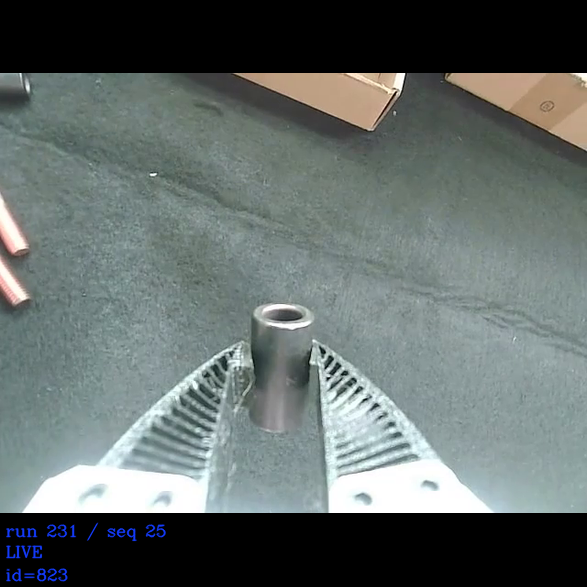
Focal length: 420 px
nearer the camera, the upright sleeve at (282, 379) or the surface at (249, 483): The upright sleeve at (282, 379)
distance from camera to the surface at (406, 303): 266 mm
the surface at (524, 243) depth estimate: 306 mm
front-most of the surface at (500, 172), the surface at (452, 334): The surface at (452, 334)
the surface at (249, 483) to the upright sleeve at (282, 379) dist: 118 mm
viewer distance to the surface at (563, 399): 270 mm
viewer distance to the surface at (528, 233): 310 mm
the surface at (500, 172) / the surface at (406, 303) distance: 145 mm
